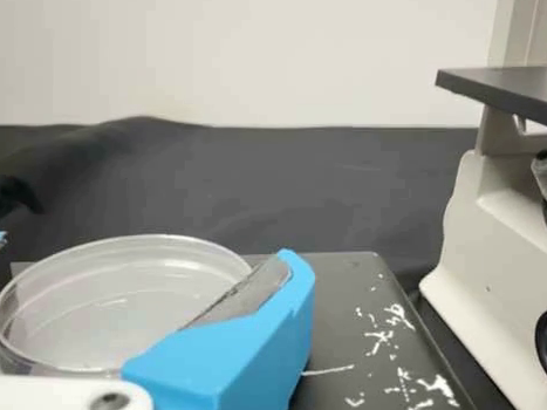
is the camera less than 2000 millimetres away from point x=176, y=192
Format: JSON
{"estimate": true}
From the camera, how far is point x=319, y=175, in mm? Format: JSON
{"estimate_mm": 761}
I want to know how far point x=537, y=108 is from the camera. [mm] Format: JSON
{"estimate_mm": 247}
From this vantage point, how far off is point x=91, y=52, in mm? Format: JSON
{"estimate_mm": 1095}
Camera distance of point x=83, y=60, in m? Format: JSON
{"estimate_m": 1.103}
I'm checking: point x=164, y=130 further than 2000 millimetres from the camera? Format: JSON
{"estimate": false}
